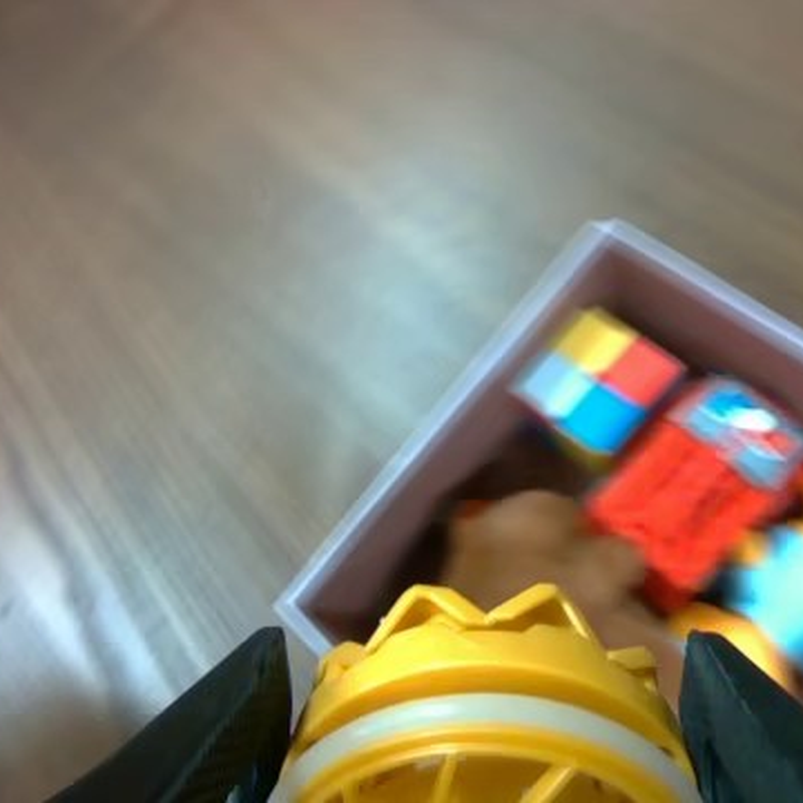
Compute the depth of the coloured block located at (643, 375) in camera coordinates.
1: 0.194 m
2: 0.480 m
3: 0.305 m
3
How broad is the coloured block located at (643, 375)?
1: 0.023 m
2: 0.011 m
1
